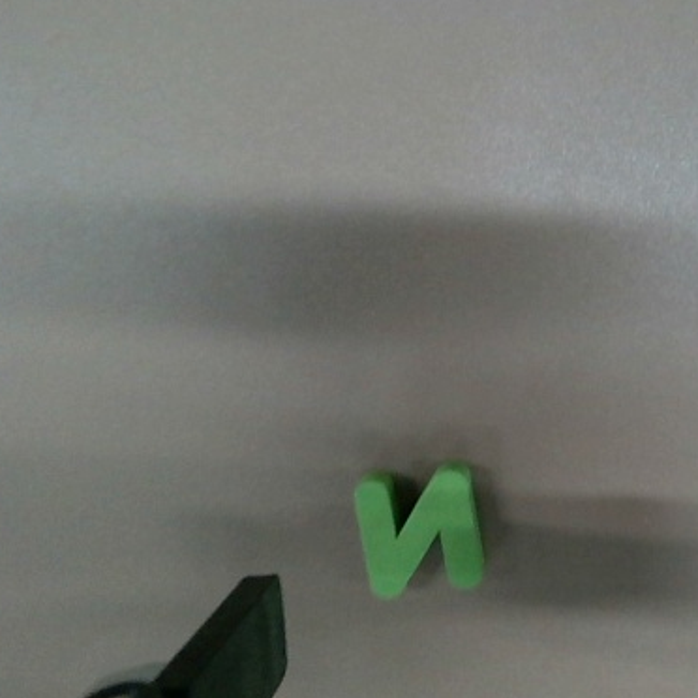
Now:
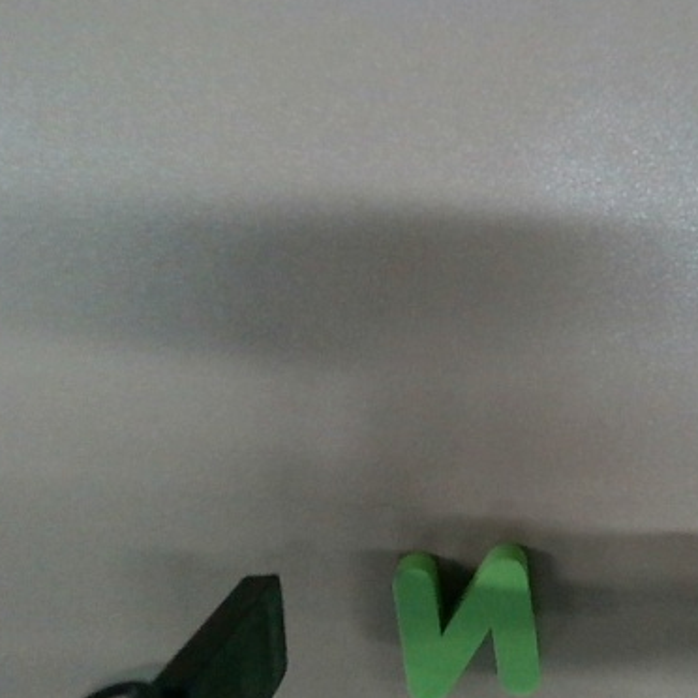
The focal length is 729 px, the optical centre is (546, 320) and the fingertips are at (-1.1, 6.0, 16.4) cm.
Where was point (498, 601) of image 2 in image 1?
[445, 507]
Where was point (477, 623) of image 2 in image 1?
[427, 527]
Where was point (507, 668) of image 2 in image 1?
[454, 563]
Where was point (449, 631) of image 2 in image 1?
[403, 534]
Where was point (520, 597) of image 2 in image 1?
[464, 503]
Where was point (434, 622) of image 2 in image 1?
[390, 526]
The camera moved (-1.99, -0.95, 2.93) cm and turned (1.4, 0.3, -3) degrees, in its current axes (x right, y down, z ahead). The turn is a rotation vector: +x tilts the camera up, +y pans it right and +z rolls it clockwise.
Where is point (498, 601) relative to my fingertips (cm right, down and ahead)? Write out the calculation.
Same point in image 1: (445, 507)
Lens distortion: small
Corrected for the turn = (445, 507) rotated by (-1.4, -0.3, 3) degrees = (430, 521)
Parallax in y = 521 - 601 = -80 px
Pixels from centre = 521 - 320 = 201 px
Depth = (focal length * move down - pixels from centre * move ahead) / parallax = (729 * (-0.95) - 201 * 2.93) / (-80) = (-692.55 - 588.93) / (-80) = -1281.48 / (-80) = 16.0 cm
Right of the camera = (x - centre x) * depth / focal length = (498 - 546) * 16.0 / 729 = -1.1 cm
Down from the camera = (y - centre y) * depth / focal length = (601 - 320) * 16.0 / 729 = 6.2 cm
From the fingertips = (right, down, depth) - fingertips = (-1.1, 6.2, 16.0) - (-1.1, 6.0, 16.4) = (0.0, 0.2, -0.4) cm
Between the fingers? yes
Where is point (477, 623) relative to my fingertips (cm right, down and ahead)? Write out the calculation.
Same point in image 1: (427, 527)
Lens distortion: small
Corrected for the turn = (427, 527) rotated by (-1.4, -0.3, 3) degrees = (411, 540)
Parallax in y = 540 - 623 = -83 px
Pixels from centre = 540 - 320 = 220 px
Depth = (focal length * move down - pixels from centre * move ahead) / parallax = (729 * (-0.95) - 220 * 2.93) / (-83) = (-692.55 - 644.6) / (-83) = -1337.15 / (-83) = 16.1 cm
Right of the camera = (x - centre x) * depth / focal length = (477 - 546) * 16.1 / 729 = -1.5 cm
Down from the camera = (y - centre y) * depth / focal length = (623 - 320) * 16.1 / 729 = 6.7 cm
From the fingertips = (right, down, depth) - fingertips = (-1.5, 6.7, 16.1) - (-1.1, 6.0, 16.4) = (-0.4, 0.7, -0.3) cm
Between the fingers? yes
